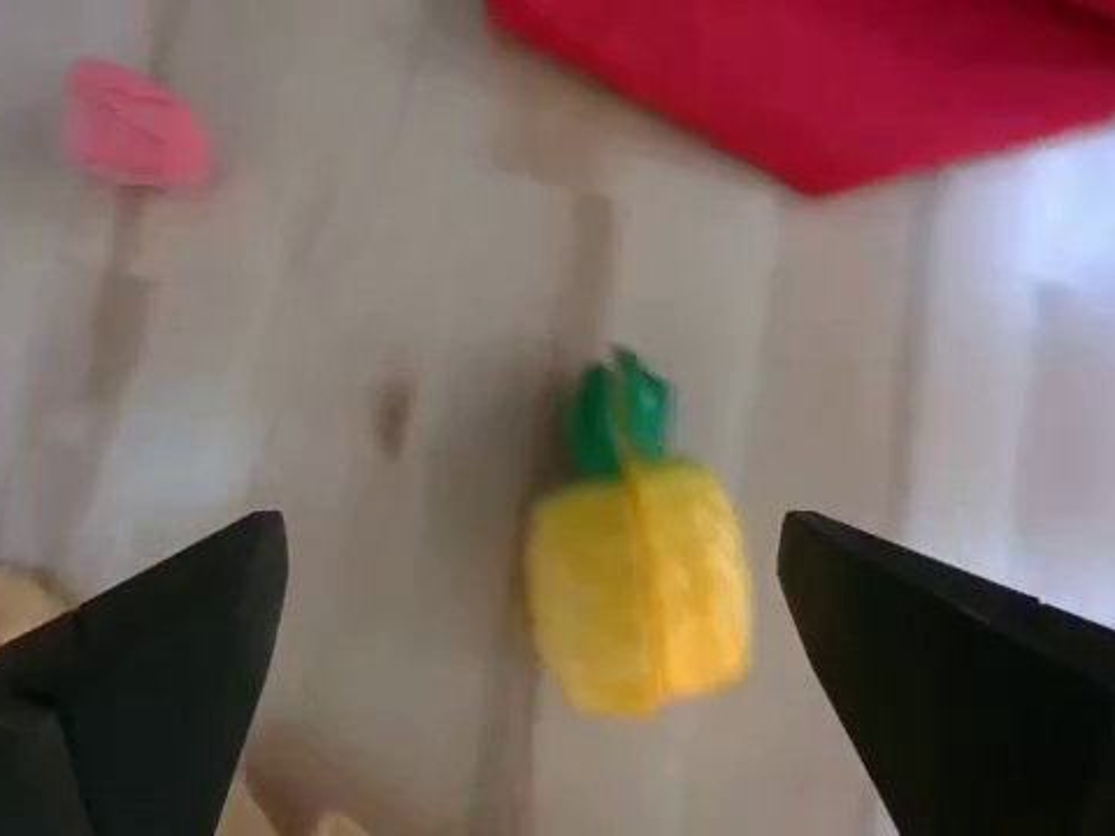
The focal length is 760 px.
At its longest, the toy pineapple measures roughly 7.6 centimeters.
By my estimate, the toy pineapple is 15.2 centimeters from the camera.
A gripper closing on the toy pineapple needs an opening of about 4.5 centimeters.
